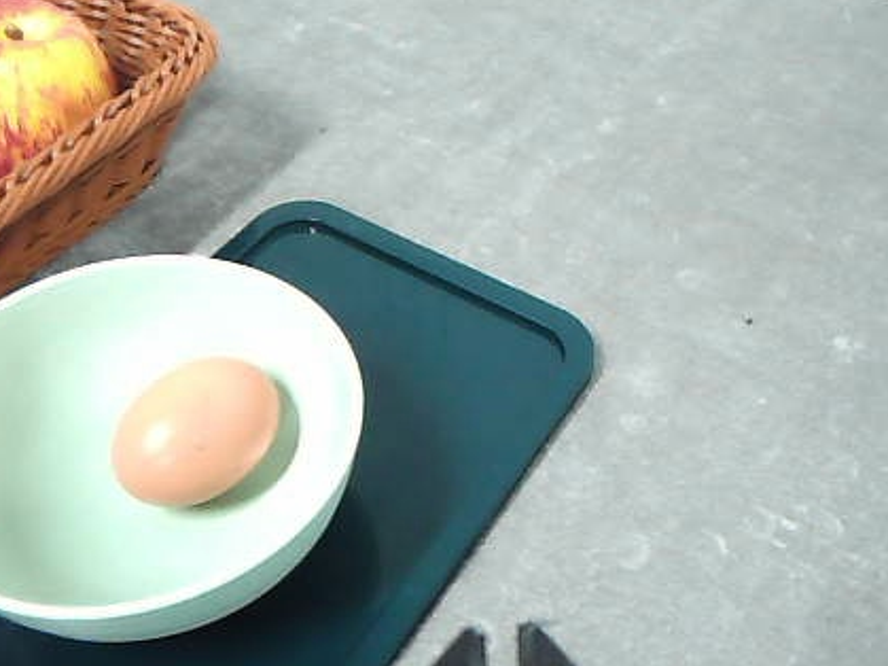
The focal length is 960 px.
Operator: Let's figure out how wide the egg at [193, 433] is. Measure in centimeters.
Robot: Around 5.7 centimeters across.
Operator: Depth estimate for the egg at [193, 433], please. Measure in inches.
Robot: I'd say 12.1 inches.
